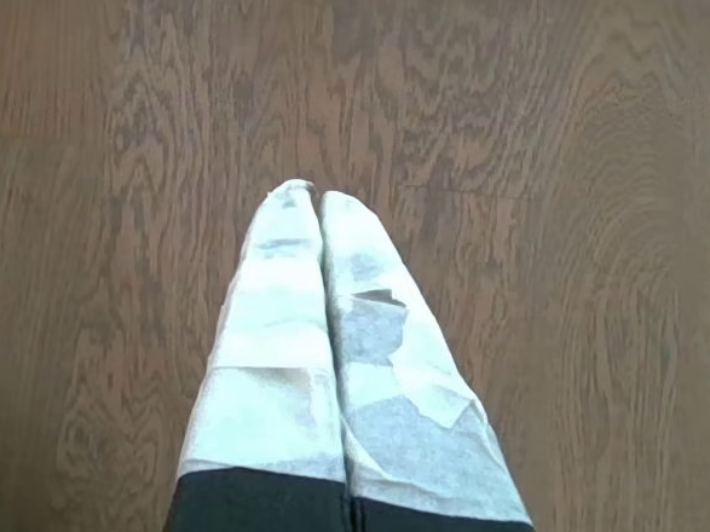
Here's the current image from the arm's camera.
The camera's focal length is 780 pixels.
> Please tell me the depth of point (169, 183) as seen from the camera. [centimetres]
About 68.0 centimetres
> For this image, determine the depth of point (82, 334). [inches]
About 25.5 inches
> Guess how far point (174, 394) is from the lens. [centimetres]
About 65.6 centimetres
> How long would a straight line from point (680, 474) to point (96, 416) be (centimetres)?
About 51.8 centimetres
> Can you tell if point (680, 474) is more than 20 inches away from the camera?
Yes
